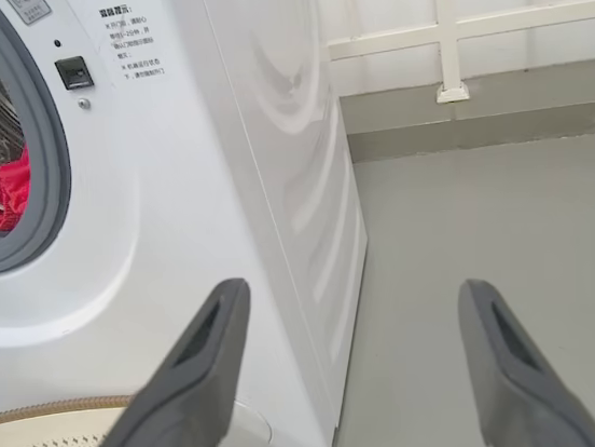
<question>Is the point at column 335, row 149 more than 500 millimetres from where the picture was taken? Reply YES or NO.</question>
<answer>YES.</answer>
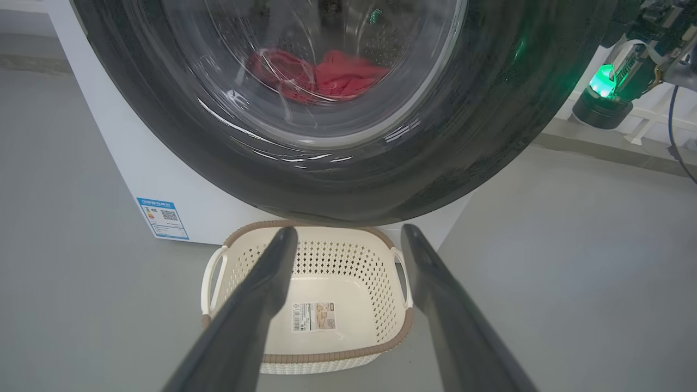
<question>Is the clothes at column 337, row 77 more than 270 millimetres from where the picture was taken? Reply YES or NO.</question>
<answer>YES.</answer>
